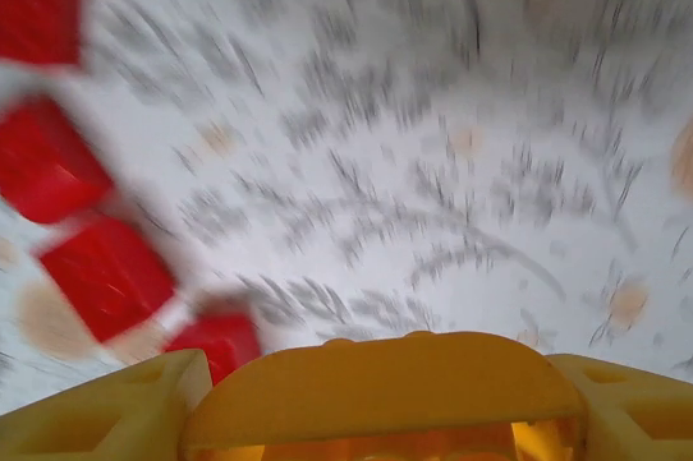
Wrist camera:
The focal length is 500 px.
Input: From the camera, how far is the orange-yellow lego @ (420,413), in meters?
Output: The depth is 0.068 meters.
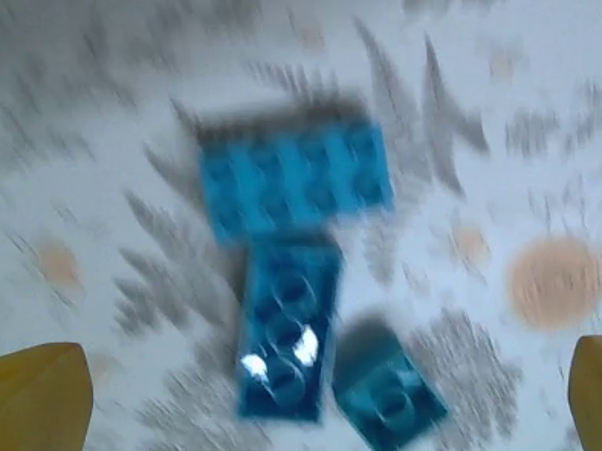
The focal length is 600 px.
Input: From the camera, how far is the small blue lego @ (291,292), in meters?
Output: The depth is 0.207 meters.
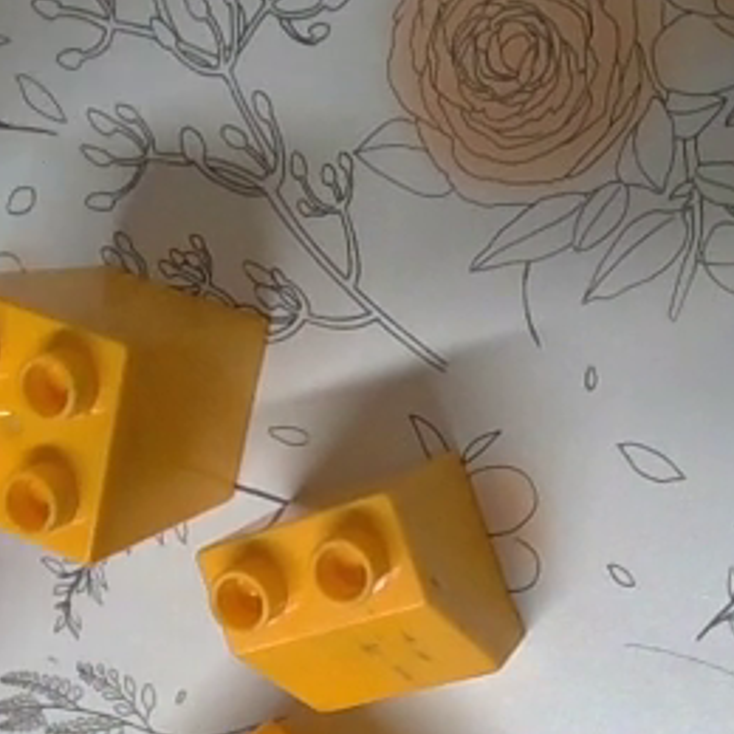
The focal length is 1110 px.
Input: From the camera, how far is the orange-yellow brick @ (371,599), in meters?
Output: The depth is 0.146 meters.
